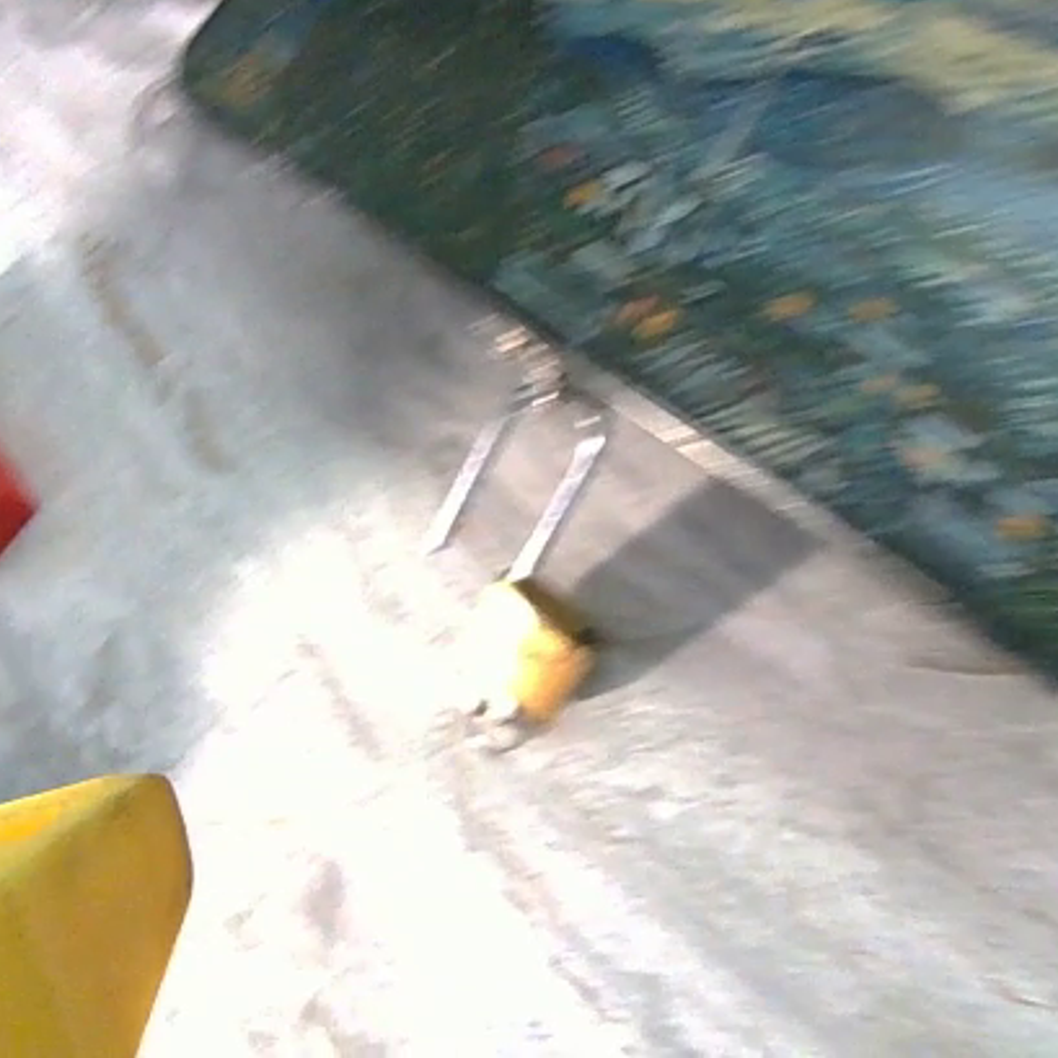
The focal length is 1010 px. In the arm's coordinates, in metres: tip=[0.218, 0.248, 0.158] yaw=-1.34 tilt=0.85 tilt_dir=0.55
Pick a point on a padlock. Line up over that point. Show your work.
Padlock: pixel (526, 632)
Spot straight below the gripper: (897, 803)
Error right in the image ≈ -0.086 m
Error up in the image ≈ 0.040 m
Image right, in the arm's axes = (cos(yaw), sin(yaw)) = (cos(-1.34), sin(-1.34)) = (0.229, -0.973)
Image up, in the arm's axes = (-sin(yaw), cos(yaw)) = (0.973, 0.229)
Move = error right × image right + error up × image up = -0.086 × (0.229, -0.973) + 0.040 × (0.973, 0.229) = (0.019, 0.093) m
New position = tip + move = (0.218, 0.248) + (0.019, 0.093) = (0.237, 0.341) m
Length of the move = √(0.019² + 0.093²) = 0.095 m
Lined up before the move (within 0.02 m)? 0.095 ≥ 0.02, so no
